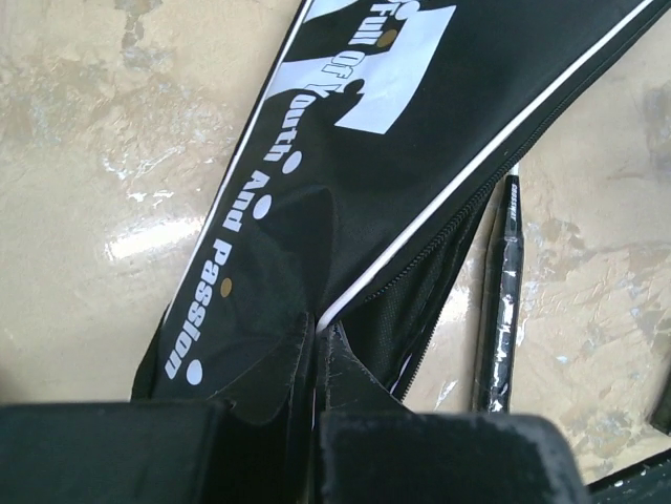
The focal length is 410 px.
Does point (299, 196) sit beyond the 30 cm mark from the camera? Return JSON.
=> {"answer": false}
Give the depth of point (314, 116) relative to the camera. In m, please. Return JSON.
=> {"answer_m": 0.197}
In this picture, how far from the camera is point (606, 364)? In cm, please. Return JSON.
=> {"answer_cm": 33.4}
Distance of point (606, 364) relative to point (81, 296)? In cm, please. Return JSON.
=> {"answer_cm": 40.6}
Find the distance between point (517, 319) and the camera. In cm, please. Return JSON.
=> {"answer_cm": 30.1}
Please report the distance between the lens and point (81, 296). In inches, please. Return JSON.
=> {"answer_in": 10.9}
